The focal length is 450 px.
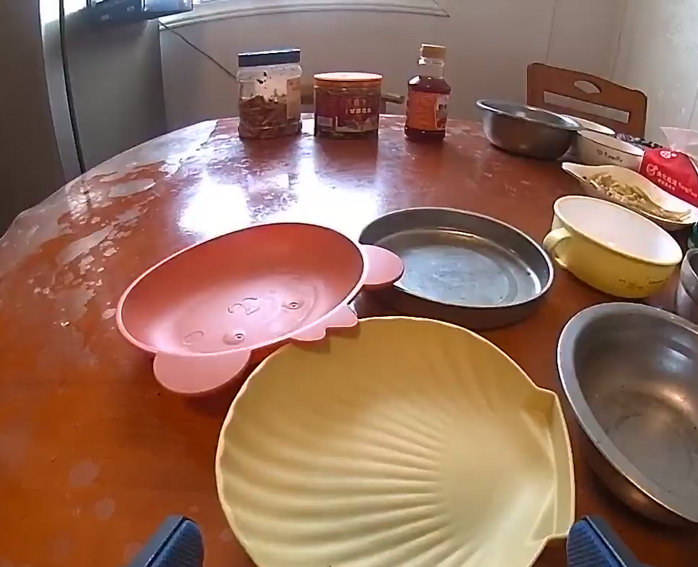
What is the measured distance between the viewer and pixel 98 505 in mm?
161

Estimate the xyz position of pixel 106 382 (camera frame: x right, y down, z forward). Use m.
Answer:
(-0.141, 0.049, 0.226)

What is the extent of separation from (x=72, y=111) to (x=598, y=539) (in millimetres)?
1138

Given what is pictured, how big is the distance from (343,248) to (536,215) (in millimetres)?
240

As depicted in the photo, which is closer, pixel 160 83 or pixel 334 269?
pixel 334 269

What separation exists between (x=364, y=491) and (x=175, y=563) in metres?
0.097

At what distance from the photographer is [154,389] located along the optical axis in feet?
0.729

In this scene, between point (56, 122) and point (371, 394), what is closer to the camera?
point (371, 394)

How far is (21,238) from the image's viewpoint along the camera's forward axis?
1.367ft

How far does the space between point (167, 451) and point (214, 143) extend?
562 millimetres

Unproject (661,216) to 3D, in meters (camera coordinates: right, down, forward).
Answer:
(0.370, -0.105, 0.443)

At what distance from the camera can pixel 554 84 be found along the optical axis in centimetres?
116.8

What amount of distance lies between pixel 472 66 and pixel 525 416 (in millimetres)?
1461

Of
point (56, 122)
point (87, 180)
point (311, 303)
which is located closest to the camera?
point (311, 303)

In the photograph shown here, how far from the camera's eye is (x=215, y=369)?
7.53 inches

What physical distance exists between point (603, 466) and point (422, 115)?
1.863 feet

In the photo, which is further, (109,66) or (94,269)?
(109,66)

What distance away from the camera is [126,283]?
1.036 ft

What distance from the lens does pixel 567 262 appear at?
1.021ft

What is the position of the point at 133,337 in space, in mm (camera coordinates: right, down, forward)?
(-114, 23, 215)

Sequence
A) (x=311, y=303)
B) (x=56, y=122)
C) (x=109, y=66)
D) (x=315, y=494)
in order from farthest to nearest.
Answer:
(x=109, y=66)
(x=56, y=122)
(x=311, y=303)
(x=315, y=494)

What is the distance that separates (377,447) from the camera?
0.611ft

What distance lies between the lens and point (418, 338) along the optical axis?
223 mm
